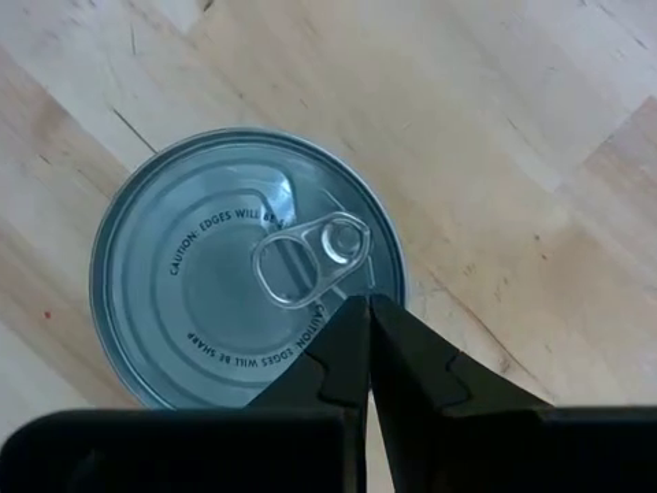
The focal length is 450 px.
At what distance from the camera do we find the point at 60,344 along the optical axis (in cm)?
16.0

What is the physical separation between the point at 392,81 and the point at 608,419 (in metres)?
0.126

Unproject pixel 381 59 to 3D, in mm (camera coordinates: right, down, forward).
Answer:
(17, -60, 141)

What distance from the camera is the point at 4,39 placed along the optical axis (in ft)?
0.494

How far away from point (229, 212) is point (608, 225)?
0.118 m

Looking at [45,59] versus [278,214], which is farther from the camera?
[45,59]

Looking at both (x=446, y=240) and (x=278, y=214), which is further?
(x=446, y=240)

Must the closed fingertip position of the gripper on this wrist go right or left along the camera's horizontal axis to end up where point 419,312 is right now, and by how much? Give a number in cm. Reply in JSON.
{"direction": "right", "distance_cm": 1.9}

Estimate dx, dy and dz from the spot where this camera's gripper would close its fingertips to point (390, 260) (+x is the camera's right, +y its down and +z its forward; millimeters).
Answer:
(6, -13, 17)

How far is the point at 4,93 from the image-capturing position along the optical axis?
0.152 metres

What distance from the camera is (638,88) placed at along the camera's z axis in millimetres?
135

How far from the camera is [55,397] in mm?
162

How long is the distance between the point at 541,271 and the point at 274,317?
0.285 feet

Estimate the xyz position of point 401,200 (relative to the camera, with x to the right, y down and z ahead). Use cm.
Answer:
(2.4, -1.5, 14.5)

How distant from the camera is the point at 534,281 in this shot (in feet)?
0.472

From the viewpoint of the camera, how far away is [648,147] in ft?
0.449

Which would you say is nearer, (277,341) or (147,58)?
(277,341)

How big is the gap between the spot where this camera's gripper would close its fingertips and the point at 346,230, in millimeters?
26

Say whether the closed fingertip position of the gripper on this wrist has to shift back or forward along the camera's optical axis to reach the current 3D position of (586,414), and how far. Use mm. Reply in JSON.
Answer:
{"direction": "back", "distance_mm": 74}

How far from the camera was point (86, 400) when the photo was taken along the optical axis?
0.529 feet

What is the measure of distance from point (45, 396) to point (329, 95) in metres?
0.147

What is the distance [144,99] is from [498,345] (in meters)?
0.144

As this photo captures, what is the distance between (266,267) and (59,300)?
87 millimetres

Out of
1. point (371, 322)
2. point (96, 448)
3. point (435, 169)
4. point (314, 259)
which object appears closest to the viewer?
point (96, 448)

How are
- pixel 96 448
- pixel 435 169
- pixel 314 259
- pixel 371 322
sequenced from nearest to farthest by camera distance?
pixel 96 448
pixel 371 322
pixel 314 259
pixel 435 169

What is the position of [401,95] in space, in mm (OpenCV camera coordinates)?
(23, -48, 142)

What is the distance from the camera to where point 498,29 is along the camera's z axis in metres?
0.137
